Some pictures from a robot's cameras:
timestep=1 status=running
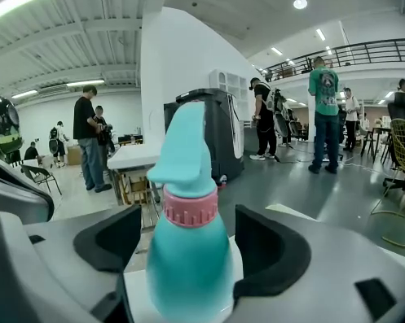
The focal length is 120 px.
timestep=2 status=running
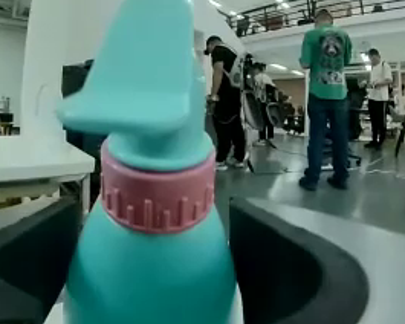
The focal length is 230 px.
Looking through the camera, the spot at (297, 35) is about 4.95 m away.
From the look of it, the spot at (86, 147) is 1.44 m from the camera.
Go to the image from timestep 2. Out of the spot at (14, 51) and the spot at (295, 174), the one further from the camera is the spot at (14, 51).
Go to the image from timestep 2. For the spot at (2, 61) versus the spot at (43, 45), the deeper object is the spot at (2, 61).
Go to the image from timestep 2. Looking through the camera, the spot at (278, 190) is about 2.13 m away.
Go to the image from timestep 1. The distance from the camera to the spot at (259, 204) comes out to 1.02 m.
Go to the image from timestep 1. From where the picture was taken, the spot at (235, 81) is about 2.45 m away.
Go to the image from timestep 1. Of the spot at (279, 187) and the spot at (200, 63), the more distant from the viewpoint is the spot at (200, 63).
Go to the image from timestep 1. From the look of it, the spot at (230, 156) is 1.34 m from the camera.
